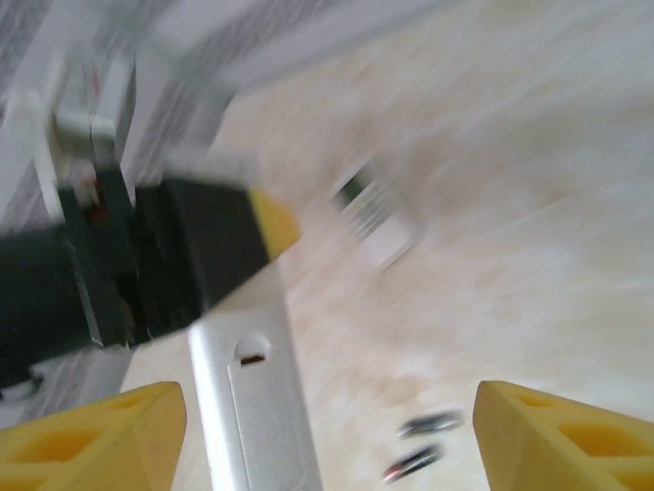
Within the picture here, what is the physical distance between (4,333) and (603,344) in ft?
1.008

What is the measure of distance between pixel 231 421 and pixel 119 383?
2.146ft

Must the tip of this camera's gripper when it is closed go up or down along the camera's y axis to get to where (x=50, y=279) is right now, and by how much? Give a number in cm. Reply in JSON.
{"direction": "up", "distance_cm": 2.5}

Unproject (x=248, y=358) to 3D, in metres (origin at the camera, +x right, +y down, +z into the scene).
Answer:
(-0.036, 0.050, 0.183)

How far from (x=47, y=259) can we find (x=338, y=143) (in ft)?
1.334

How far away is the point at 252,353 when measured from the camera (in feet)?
0.607

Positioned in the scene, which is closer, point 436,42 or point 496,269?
point 496,269

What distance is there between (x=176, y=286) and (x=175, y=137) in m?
0.702

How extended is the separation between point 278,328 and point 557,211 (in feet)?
0.765

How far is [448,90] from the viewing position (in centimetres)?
41.7

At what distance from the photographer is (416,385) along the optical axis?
0.324 meters

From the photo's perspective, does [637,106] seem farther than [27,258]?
Yes

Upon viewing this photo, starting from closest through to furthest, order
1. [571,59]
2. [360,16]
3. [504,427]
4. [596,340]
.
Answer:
1. [504,427]
2. [596,340]
3. [571,59]
4. [360,16]

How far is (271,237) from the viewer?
0.182 m

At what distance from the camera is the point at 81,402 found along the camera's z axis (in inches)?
26.55

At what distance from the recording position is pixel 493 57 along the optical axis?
0.393 meters

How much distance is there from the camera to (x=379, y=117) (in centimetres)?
47.3

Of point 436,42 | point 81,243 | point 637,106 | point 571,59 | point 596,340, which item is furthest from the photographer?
point 436,42

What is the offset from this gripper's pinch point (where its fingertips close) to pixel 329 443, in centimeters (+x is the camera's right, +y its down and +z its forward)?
(0.1, 13.8, 26.4)

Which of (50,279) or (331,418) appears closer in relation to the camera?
(50,279)

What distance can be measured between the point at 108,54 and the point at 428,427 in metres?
0.765

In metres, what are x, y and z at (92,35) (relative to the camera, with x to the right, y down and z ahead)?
(-0.398, -0.363, 0.674)

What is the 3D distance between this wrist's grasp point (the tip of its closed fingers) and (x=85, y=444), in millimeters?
49

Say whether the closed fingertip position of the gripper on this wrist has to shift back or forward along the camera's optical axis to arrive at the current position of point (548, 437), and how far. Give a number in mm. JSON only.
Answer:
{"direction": "back", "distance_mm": 28}

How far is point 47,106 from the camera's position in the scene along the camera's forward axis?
16.0 cm

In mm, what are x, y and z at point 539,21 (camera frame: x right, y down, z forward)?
(198, -213, 372)

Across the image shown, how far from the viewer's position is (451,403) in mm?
301
